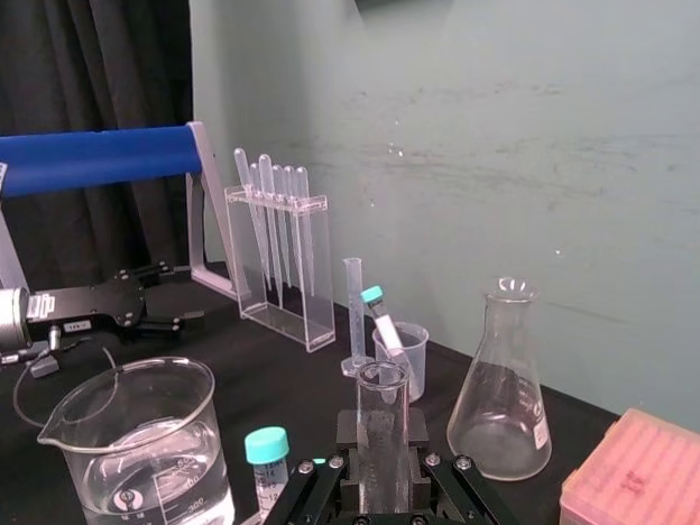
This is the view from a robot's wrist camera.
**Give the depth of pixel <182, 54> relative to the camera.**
120.0 centimetres

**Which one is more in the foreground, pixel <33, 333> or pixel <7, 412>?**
Pixel <33, 333>

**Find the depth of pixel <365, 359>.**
52.1 centimetres

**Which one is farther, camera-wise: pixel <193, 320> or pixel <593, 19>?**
Pixel <593, 19>

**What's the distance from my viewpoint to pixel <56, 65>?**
100.2 centimetres

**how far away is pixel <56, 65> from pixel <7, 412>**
86.4 centimetres

